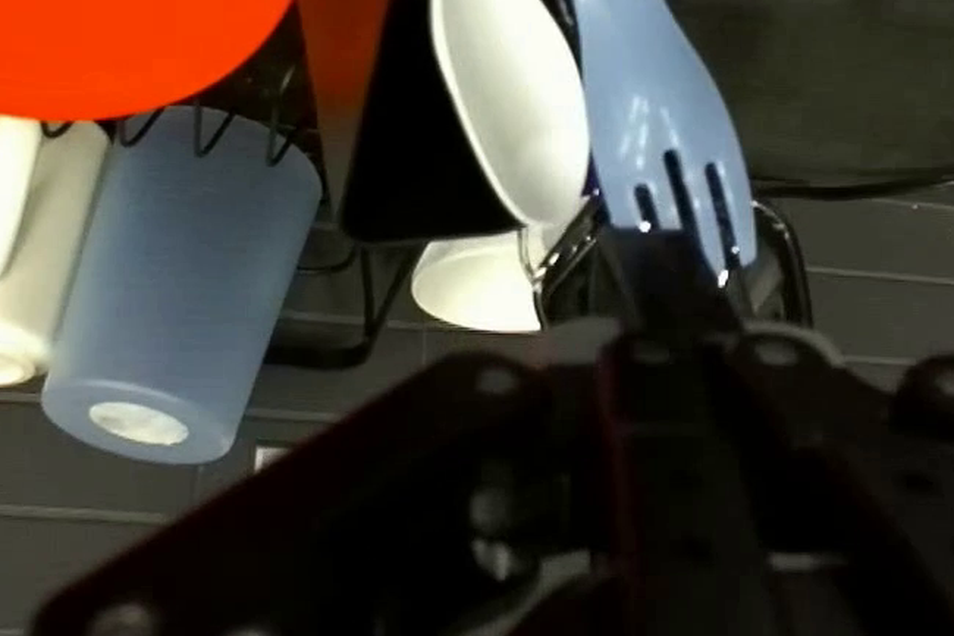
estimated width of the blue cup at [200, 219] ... 7.7 centimetres
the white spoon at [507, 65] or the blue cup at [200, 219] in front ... the white spoon
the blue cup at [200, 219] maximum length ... 13.2 centimetres
